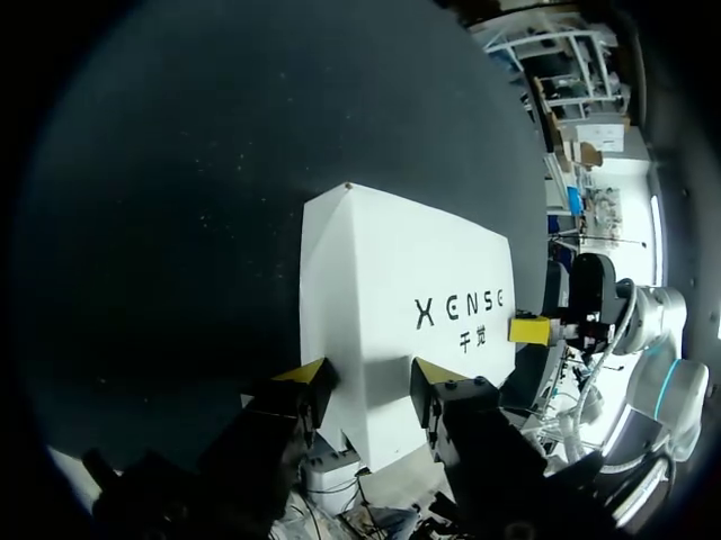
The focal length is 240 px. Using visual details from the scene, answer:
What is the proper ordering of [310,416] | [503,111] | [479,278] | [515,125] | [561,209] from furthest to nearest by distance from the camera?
[561,209] → [515,125] → [503,111] → [479,278] → [310,416]

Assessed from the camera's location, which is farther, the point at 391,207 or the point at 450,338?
the point at 450,338

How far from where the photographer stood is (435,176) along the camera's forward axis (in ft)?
0.63

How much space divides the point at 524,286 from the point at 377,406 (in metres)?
0.41

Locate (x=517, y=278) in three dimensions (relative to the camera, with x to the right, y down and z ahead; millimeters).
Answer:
(249, 0, 349)

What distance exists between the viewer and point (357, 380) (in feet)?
0.33

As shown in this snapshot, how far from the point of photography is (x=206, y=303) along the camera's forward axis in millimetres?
97

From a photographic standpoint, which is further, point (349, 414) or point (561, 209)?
point (561, 209)

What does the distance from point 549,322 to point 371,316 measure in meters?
0.18

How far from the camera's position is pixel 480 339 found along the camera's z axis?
0.532 ft

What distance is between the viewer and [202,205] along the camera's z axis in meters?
0.09

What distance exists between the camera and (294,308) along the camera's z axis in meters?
0.13

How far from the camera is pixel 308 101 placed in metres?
0.12

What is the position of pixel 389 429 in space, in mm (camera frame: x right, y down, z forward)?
(9, 79, 105)

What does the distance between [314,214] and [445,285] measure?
0.278 feet

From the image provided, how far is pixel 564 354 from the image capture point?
8.427ft

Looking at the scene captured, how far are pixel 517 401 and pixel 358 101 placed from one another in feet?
4.26

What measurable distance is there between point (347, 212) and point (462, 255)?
0.09 m

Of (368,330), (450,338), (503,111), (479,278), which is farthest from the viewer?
(503,111)

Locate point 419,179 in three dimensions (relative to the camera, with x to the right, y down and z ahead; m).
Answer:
(0.040, -0.081, 0.180)

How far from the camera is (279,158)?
112mm

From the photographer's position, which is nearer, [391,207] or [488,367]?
[391,207]

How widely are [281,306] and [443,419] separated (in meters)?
0.10
